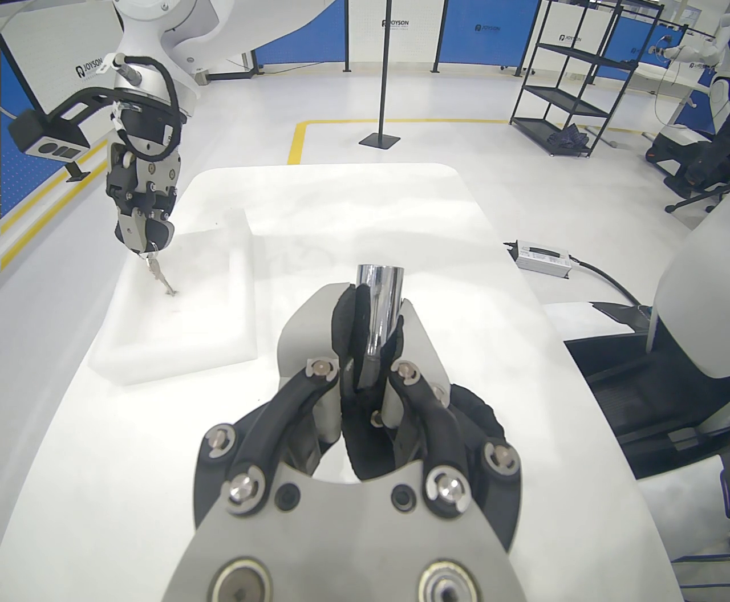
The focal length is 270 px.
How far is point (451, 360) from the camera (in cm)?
32.2
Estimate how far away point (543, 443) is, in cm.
26.1
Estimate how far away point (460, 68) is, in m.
4.158
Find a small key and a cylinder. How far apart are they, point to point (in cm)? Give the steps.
Small key: pixel (153, 264), depth ≈ 32.5 cm
Cylinder: pixel (384, 281), depth ≈ 10.9 cm
Offset in the image plane ≈ 25.7 cm
Depth offset = 32.5 - 10.9 = 21.6 cm
Straight-line distance = √(offset in the image plane² + depth offset²) = √(25.7² + 21.6²) = 33.6 cm
